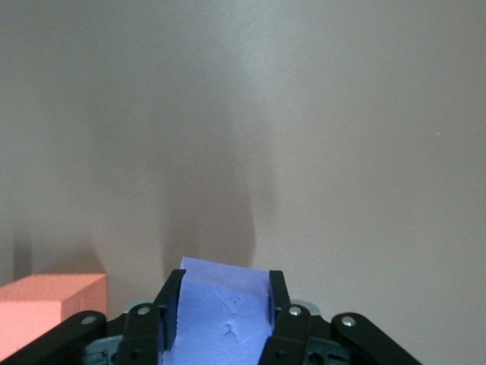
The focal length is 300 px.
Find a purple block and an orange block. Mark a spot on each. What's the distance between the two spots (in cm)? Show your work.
Purple block: at (223, 323), depth ≈ 13.2 cm
Orange block: at (36, 302), depth ≈ 17.4 cm
Difference in the image plane ≈ 11.5 cm
Depth difference = 17.4 - 13.2 = 4.2 cm
Straight-line distance = sqrt(difference in the image plane^2 + depth difference^2) = sqrt(11.5^2 + 4.2^2) = 12.2 cm
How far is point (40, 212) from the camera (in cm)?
23.4
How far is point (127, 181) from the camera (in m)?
0.236
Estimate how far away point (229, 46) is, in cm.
24.3
